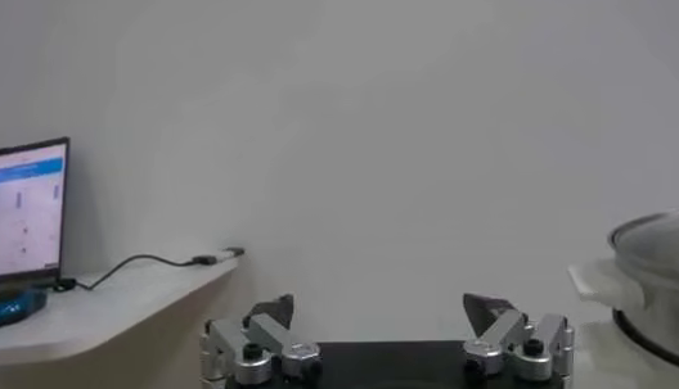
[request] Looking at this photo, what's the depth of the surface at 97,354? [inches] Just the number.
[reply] 31.5
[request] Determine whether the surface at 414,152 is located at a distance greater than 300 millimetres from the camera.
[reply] yes
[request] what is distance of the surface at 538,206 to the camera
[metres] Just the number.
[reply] 0.617
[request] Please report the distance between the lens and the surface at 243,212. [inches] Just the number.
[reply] 28.4
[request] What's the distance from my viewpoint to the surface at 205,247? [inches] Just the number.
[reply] 29.2
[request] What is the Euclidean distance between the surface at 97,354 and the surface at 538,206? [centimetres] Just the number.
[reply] 82.4
